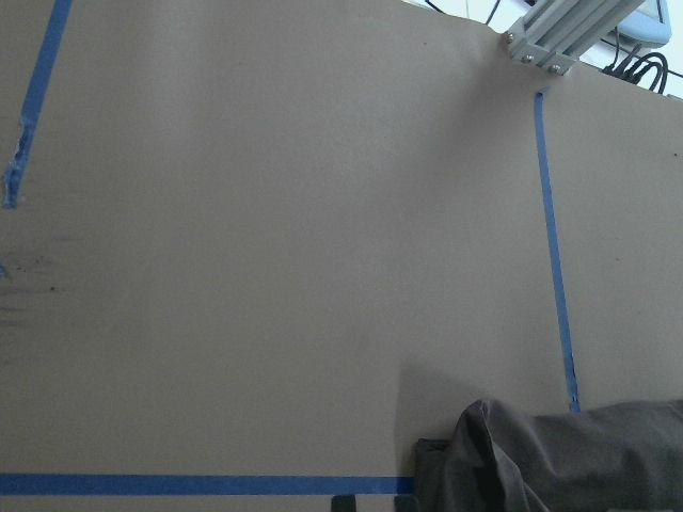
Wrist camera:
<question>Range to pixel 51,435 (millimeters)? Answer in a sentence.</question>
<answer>The distance from the camera to pixel 51,435 is 256 millimeters.</answer>
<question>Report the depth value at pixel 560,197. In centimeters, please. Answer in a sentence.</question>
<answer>Pixel 560,197 sits 44.6 centimeters from the camera.</answer>
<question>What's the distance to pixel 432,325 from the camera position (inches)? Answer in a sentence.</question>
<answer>The distance from the camera to pixel 432,325 is 14.1 inches.</answer>
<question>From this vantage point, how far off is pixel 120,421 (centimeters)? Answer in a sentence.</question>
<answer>In this image, the depth of pixel 120,421 is roughly 26.9 centimeters.</answer>
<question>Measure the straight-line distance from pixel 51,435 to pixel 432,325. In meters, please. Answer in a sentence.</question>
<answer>The Euclidean distance from pixel 51,435 to pixel 432,325 measures 0.242 meters.</answer>
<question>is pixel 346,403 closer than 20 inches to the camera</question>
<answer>yes</answer>
